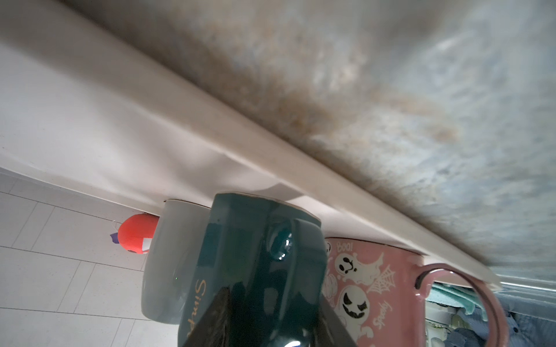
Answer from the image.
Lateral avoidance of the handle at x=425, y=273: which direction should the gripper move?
left
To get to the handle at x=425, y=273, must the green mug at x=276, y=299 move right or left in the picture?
right
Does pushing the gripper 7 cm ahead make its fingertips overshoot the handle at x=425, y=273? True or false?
true
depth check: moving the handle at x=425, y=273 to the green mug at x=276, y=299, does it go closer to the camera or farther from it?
closer
